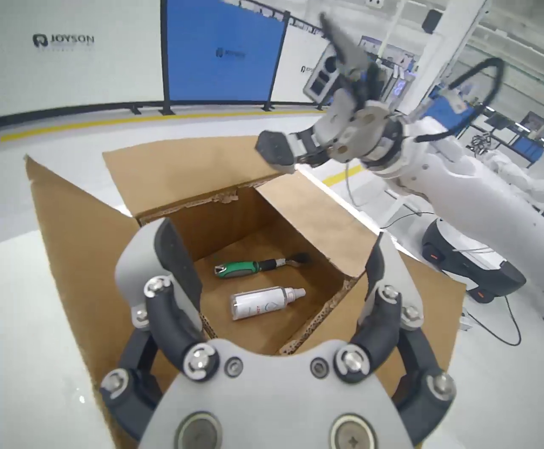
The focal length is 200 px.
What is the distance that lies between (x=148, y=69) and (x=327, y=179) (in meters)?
1.979

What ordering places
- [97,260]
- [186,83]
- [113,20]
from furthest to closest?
[186,83] → [113,20] → [97,260]

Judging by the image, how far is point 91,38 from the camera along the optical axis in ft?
4.492

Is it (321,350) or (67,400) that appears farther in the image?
(67,400)

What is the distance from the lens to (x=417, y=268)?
29.8 cm

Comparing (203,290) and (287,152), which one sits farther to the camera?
(203,290)

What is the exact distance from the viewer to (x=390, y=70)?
15.073ft

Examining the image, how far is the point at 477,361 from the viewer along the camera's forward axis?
42.61 inches

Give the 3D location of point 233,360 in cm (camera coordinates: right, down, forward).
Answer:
(-1.3, 4.1, 5.9)

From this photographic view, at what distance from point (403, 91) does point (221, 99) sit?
5.662m

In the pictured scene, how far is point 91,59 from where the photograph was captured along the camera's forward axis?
1453 millimetres

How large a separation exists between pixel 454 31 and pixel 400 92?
179.3cm

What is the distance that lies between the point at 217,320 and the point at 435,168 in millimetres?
390

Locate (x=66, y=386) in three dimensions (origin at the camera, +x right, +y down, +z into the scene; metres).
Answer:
(-0.271, 0.207, 0.231)

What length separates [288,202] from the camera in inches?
14.08

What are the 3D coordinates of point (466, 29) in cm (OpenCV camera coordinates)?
(446.3, -465.1, 408.7)

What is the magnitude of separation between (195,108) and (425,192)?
9.206 feet

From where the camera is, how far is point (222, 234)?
16.04 inches

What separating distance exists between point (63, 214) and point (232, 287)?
0.281m

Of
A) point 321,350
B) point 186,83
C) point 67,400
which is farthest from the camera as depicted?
point 186,83

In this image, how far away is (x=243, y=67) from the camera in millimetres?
2365

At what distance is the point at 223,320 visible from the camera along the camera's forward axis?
1.117ft

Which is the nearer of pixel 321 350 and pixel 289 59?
pixel 321 350
